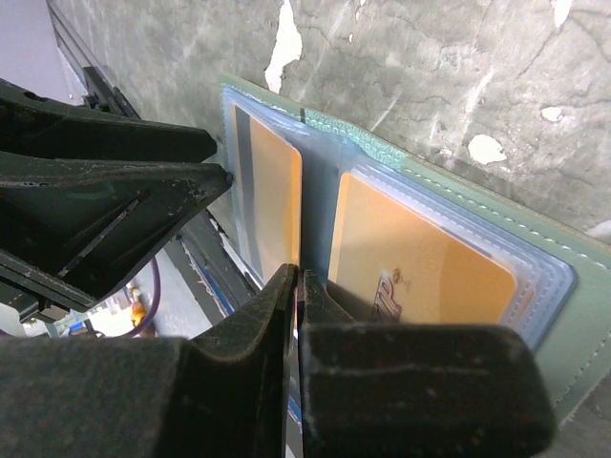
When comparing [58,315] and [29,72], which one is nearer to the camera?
[58,315]

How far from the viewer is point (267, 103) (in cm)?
14.6

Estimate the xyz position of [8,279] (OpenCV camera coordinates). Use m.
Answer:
(-0.120, 0.021, 0.146)

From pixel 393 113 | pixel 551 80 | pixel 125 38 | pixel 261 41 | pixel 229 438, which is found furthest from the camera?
pixel 125 38

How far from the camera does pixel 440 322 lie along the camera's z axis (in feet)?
0.33

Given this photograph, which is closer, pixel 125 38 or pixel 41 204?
pixel 41 204

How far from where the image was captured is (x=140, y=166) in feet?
0.50

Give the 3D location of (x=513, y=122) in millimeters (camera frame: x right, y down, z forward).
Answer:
(42, -22, 78)

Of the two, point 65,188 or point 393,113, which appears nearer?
point 393,113

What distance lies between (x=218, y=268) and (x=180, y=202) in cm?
10.8

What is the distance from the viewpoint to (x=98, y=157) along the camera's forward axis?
179mm

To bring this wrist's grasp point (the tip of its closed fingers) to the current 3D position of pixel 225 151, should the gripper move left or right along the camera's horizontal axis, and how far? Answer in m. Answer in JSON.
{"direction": "left", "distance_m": 0.042}

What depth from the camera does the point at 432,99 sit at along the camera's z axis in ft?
0.30

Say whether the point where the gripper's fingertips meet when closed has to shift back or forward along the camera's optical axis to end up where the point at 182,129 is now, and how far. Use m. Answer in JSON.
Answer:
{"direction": "forward", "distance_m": 0.038}

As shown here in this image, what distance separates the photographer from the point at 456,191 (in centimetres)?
9.1

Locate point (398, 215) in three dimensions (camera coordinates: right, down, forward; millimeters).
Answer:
(23, -3, 102)

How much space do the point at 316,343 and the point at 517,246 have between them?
0.07 m

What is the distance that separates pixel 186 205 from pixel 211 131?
5.4 centimetres

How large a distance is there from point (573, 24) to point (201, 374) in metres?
0.08

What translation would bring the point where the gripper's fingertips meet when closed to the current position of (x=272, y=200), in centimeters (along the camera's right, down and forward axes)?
(-1.3, -2.7, 0.4)

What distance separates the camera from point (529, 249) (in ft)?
0.26

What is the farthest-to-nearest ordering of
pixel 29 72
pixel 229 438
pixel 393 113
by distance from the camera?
pixel 29 72
pixel 393 113
pixel 229 438

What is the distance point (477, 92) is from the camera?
0.08 meters

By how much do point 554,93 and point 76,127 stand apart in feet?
0.60

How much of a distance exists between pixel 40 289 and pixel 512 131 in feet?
0.57

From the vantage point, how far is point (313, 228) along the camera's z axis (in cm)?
14.1

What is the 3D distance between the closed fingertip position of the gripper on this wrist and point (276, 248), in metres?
0.02
